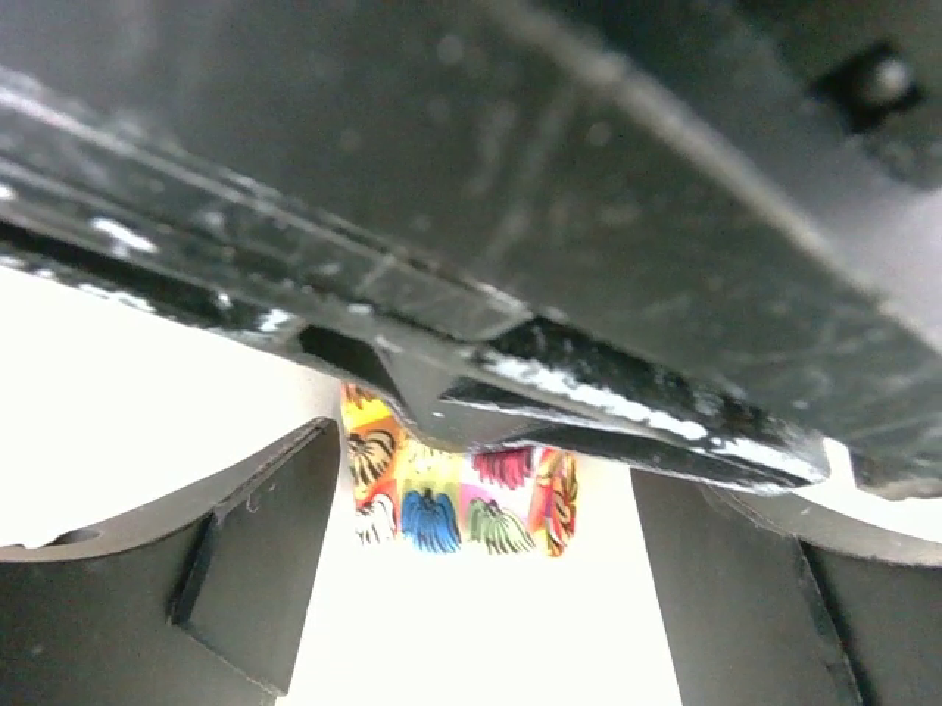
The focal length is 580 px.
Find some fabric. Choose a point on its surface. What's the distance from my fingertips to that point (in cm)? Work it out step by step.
Where the fingertips would meet: at (482, 428), depth: about 14.9 cm
Fabric: at (439, 500), depth: about 12.8 cm
Ahead = object depth - fingertip depth = 12.8 - 14.9 = -2.1 cm
Right of the fingertips: about -1.0 cm
Down from the fingertips: about 1.4 cm
Distance = sqrt(ahead^2 + right^2 + down^2) = sqrt((-2.1)^2 + (-1.0)^2 + 1.4^2) = 2.7 cm
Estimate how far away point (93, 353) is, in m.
0.152
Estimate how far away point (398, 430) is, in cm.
13.0
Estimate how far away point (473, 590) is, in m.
0.165
